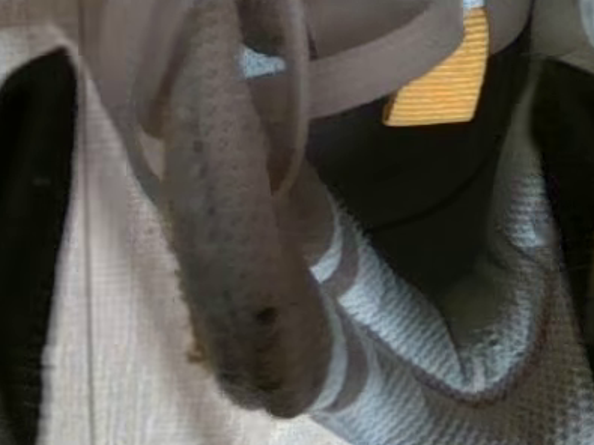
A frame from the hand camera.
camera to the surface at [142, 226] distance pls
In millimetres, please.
259 millimetres, roughly.
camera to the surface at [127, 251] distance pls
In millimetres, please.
263 millimetres, roughly.
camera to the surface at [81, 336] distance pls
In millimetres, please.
277 millimetres, roughly.
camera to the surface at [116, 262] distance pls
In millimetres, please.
265 millimetres, roughly.
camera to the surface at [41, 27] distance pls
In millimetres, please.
216 millimetres, roughly.
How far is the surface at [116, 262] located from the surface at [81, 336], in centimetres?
~2.7 centimetres
